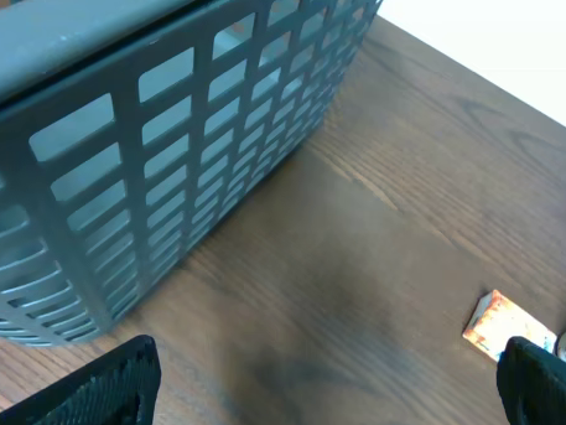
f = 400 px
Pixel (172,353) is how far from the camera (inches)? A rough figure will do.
Roughly 12 inches.
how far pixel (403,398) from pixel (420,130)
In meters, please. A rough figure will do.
Roughly 0.32 meters.
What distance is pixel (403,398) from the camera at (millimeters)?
Roughly 324 millimeters.
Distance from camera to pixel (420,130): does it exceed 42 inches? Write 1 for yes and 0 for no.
0
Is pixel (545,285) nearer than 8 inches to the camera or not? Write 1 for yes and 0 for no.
0
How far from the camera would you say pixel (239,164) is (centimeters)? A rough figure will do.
Roughly 28 centimeters.
